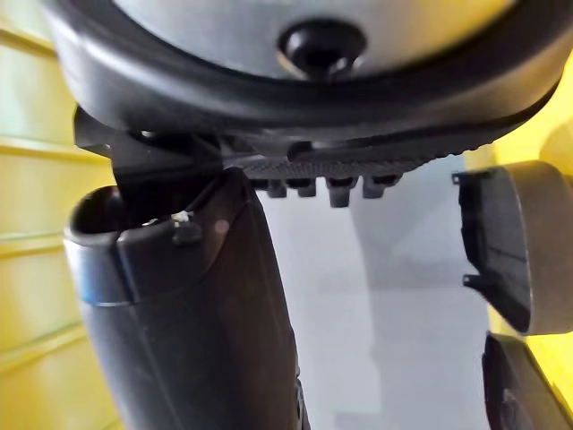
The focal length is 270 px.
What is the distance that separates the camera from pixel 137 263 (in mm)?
50

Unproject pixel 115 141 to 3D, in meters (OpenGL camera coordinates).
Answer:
(-0.051, 0.023, -0.078)

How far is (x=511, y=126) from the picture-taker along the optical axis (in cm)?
6.0

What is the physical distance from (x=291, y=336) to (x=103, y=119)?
0.267 feet

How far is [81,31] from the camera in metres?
0.060

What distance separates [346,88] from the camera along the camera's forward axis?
0.281 ft

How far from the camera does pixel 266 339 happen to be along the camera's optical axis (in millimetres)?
70

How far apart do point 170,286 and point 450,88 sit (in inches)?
3.74

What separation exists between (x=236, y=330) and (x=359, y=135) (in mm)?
74

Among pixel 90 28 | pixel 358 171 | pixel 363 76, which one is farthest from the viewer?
pixel 358 171

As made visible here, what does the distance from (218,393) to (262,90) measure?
86 millimetres

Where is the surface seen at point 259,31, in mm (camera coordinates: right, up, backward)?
(-9, 51, -74)

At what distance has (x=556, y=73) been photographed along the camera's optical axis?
79 mm

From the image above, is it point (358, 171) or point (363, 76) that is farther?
point (358, 171)

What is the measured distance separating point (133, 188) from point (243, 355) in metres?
0.047

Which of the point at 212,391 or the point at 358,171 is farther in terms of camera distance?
the point at 358,171

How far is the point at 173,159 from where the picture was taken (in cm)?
7.5

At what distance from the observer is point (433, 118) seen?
9.1cm

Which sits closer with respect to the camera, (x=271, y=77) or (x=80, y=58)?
(x=80, y=58)

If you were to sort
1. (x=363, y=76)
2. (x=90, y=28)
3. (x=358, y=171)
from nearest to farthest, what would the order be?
(x=90, y=28) < (x=363, y=76) < (x=358, y=171)

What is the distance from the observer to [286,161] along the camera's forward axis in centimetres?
12.3

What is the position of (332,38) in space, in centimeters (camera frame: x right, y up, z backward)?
(1.1, 5.0, -7.5)
